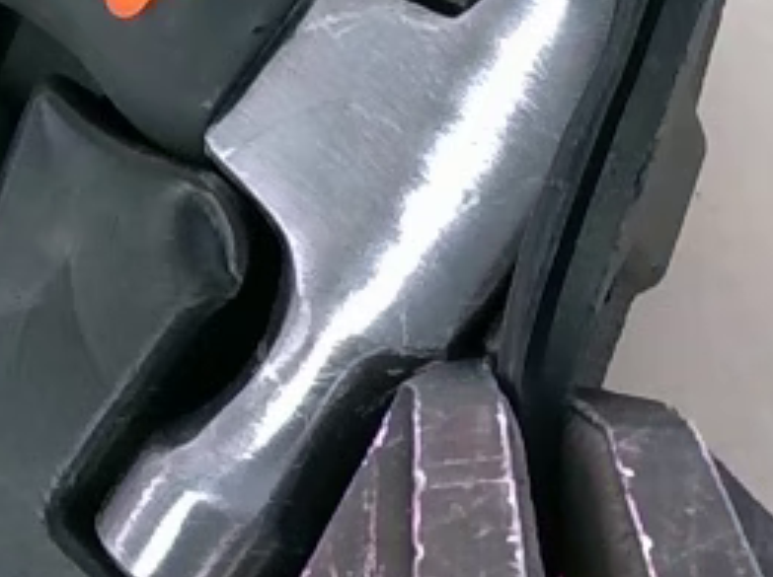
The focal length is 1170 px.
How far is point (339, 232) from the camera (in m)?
0.10
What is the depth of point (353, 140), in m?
0.10
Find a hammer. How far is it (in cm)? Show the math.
Location: (395, 131)
Edge pixels: (268, 64), (517, 240)
Apparent size = √((517 - 268)² + (240 - 64)²) = 305 px
Real size ≈ 2.7 cm
Depth = focal length × real size / apparent size = 1170 × 2.7 / 305 = 10.4 cm
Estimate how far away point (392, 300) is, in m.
0.10
